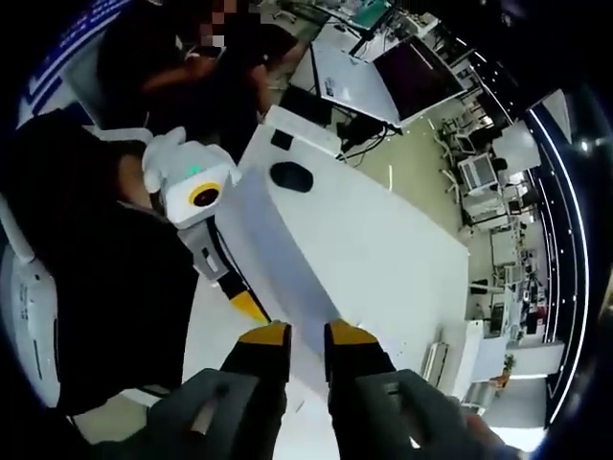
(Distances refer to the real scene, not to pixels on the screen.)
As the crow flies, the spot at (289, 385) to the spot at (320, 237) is 0.351 m.
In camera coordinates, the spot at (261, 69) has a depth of 0.792 m.
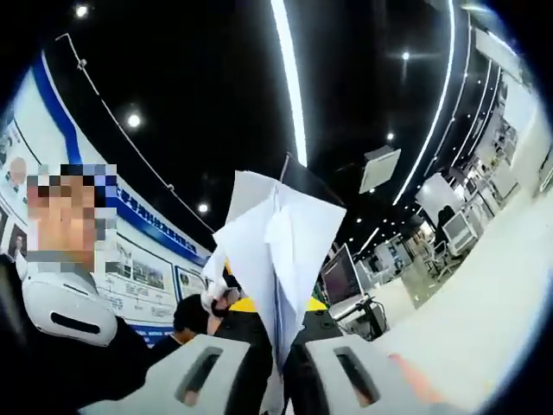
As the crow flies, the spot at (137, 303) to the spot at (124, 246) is 0.539 m.
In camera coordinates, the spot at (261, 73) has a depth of 1.536 m.
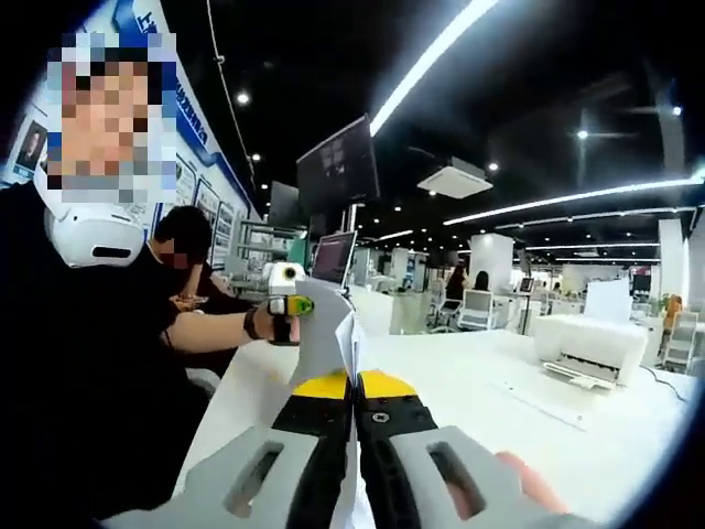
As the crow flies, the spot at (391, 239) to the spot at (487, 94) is 4.153 m.
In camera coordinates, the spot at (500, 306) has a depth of 2.995 m.
